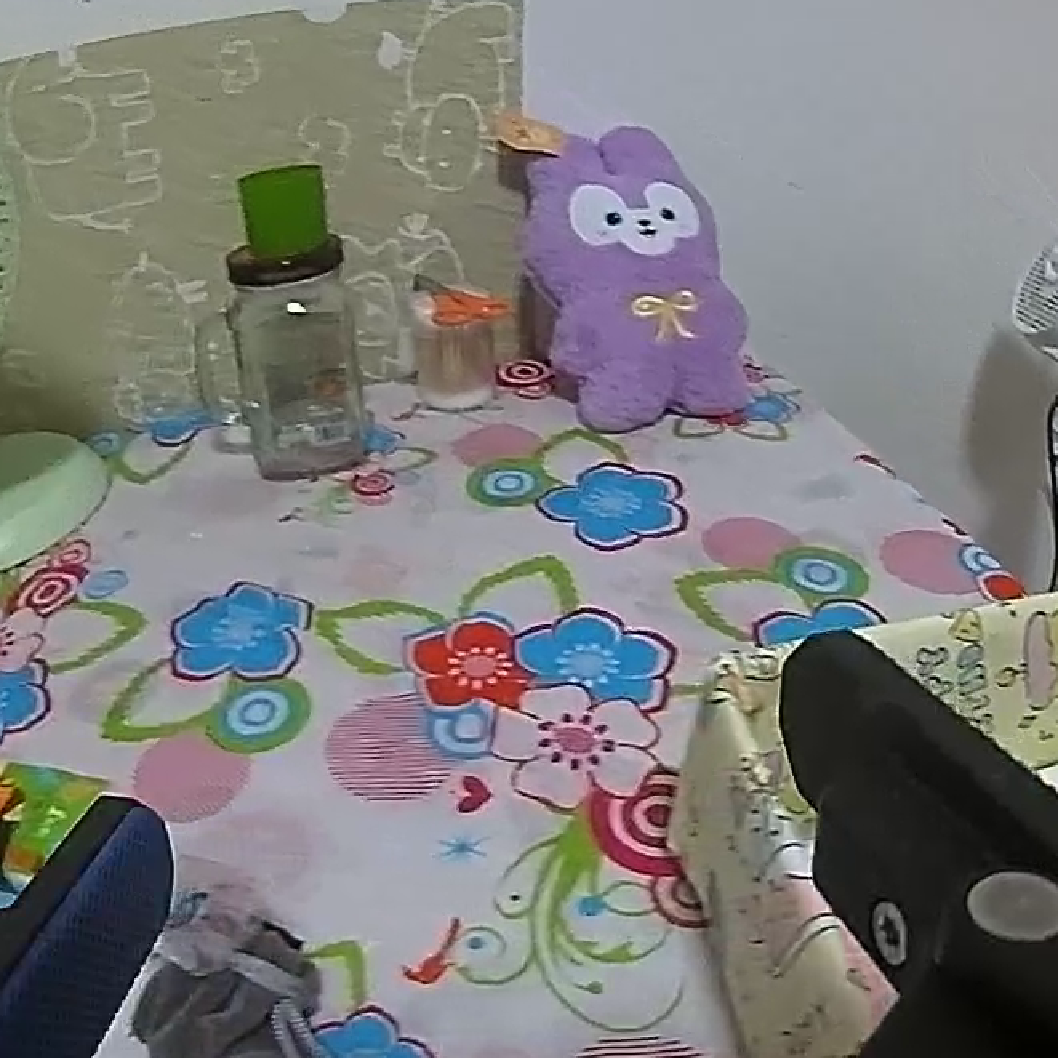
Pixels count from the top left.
To grasp the purple plush rabbit seen at (621, 255), the gripper must open about 0.117m.
Of the green lid seen at (284, 204) and the purple plush rabbit seen at (621, 255), the one sitting further away is the purple plush rabbit.
